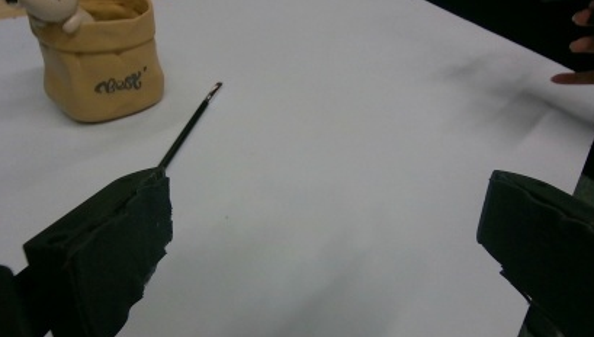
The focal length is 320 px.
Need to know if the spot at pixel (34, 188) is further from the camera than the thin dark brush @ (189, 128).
No
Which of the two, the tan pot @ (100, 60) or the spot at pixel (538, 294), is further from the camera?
The tan pot @ (100, 60)
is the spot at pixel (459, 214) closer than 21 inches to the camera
Yes
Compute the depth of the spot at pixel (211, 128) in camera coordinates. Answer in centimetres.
26.1 centimetres
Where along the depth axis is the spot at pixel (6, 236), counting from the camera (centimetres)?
17.3 centimetres
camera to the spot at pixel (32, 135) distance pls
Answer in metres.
0.221 metres
